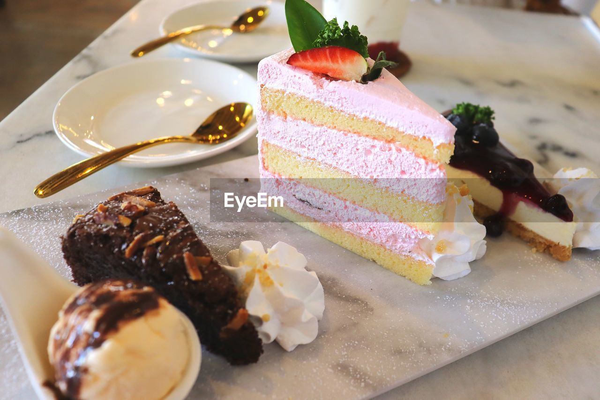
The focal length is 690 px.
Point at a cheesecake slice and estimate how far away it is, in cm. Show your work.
Pixel: (507, 186)
Opposite edges: (446, 113), (568, 259)
Apparent size = sqrt((568 - 446)^2 + (259 - 113)^2) = 190 px
Actual size: about 10.2 cm
Depth = focal length * actual size / apparent size = 690 * 10.2 / 190 = 37.0 cm
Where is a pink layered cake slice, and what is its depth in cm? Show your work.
Pixel: (354, 162)
Opposite edges: (258, 66), (433, 267)
Apparent size = sqrt((433 - 258)^2 + (267 - 66)^2) = 267 px
Actual size: about 13.1 cm
Depth = focal length * actual size / apparent size = 690 * 13.1 / 267 = 33.9 cm
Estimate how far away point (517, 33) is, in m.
0.588
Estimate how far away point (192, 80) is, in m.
0.462
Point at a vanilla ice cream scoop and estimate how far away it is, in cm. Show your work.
Pixel: (119, 343)
Opposite edges: (48, 344), (190, 342)
Apparent size = sqrt((190 - 48)^2 + (344 - 342)^2) = 142 px
Actual size: about 5.4 cm
Depth = focal length * actual size / apparent size = 690 * 5.4 / 142 = 26.2 cm
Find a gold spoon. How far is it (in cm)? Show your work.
Pixel: (203, 135)
Opposite edges: (33, 191), (251, 111)
Apparent size = sqrt((251 - 33)^2 + (191 - 111)^2) = 232 px
Actual size: about 13.5 cm
Depth = focal length * actual size / apparent size = 690 * 13.5 / 232 = 40.2 cm
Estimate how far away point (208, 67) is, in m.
0.462
